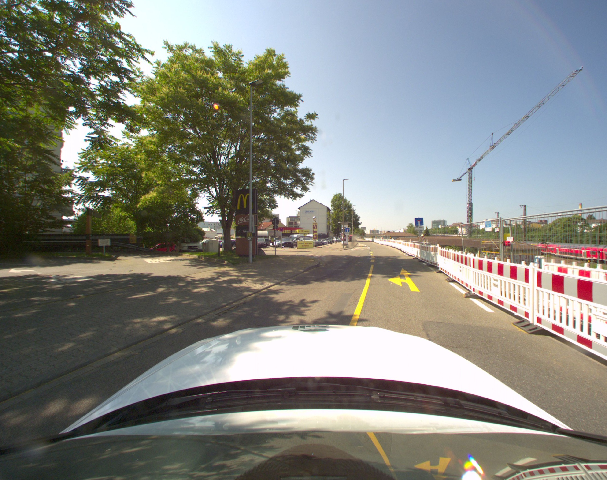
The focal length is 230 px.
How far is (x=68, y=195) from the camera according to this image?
1708 centimetres

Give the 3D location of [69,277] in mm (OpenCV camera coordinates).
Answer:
(-8858, 1425, 8446)

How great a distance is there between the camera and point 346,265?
12888mm

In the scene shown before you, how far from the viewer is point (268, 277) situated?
29.6 ft

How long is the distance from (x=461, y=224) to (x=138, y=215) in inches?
853

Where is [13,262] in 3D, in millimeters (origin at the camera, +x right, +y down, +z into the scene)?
(-16662, 1352, 12883)

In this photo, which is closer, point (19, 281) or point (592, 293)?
point (592, 293)

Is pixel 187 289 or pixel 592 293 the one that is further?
pixel 187 289

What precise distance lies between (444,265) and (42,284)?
1403 centimetres

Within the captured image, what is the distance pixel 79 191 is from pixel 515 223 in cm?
2946

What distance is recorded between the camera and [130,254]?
59.9 ft

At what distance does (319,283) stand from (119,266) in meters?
10.9

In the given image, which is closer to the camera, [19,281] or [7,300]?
[7,300]

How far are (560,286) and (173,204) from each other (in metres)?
22.2

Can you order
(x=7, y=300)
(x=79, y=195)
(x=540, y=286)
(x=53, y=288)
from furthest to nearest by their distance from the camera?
(x=79, y=195), (x=53, y=288), (x=7, y=300), (x=540, y=286)

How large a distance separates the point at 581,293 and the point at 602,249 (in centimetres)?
8897

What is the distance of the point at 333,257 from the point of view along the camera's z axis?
18.6 meters

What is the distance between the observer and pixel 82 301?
208 inches

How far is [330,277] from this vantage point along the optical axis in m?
9.33

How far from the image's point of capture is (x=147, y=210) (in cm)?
1830

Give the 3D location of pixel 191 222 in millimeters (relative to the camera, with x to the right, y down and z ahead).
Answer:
(-11332, -1568, 22115)

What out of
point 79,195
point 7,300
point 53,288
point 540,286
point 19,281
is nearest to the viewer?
point 540,286

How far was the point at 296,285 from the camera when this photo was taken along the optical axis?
7973 mm
